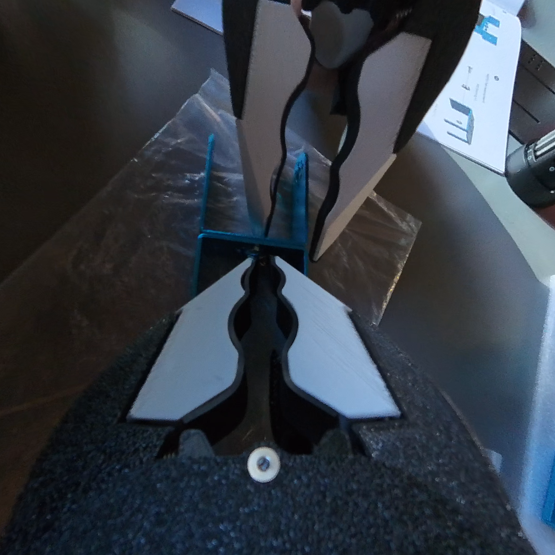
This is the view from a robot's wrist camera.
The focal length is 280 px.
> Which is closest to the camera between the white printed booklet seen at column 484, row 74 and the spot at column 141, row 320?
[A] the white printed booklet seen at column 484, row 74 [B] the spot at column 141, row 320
B
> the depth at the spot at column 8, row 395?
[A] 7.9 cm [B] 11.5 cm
B
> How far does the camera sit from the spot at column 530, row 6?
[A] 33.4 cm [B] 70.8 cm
A
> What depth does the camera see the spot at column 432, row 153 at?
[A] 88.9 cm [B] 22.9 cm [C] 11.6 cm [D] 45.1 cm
B
